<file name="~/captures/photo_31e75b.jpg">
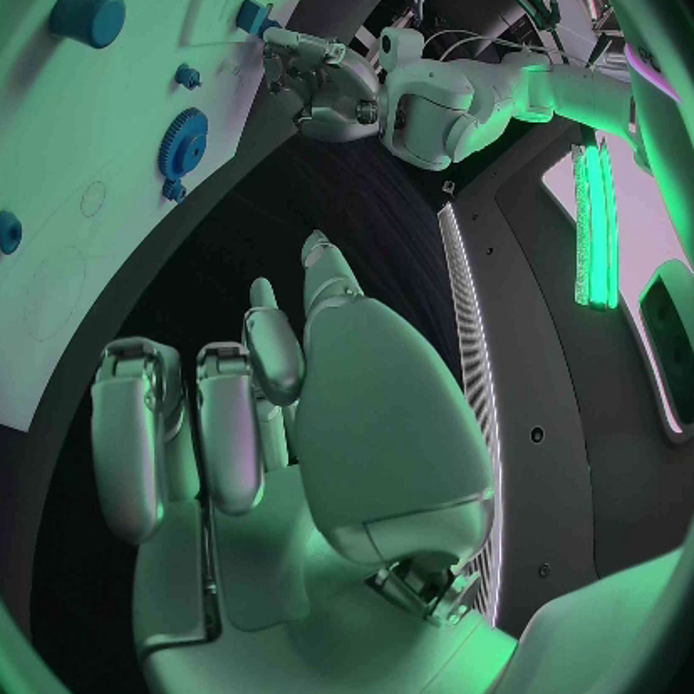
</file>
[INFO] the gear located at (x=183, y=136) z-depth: 128 millimetres
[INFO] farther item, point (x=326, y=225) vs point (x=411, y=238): point (x=411, y=238)
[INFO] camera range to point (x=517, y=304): 1480 millimetres
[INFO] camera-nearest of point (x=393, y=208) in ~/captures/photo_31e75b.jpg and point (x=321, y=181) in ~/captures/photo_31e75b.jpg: point (x=321, y=181) in ~/captures/photo_31e75b.jpg
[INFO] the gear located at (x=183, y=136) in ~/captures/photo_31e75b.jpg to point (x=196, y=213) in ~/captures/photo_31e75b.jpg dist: 212 millimetres
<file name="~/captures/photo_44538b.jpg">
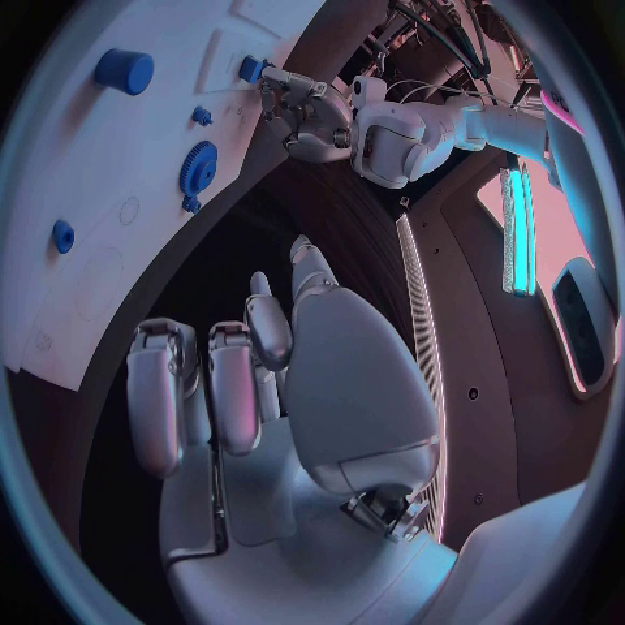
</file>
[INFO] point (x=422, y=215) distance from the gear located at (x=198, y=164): 3049 millimetres
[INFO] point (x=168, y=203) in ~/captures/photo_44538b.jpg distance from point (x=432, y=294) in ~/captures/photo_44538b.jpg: 2073 millimetres
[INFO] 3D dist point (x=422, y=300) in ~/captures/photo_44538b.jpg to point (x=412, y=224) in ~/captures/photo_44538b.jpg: 1299 millimetres
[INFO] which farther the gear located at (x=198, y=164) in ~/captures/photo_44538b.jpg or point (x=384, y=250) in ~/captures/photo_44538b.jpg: point (x=384, y=250) in ~/captures/photo_44538b.jpg
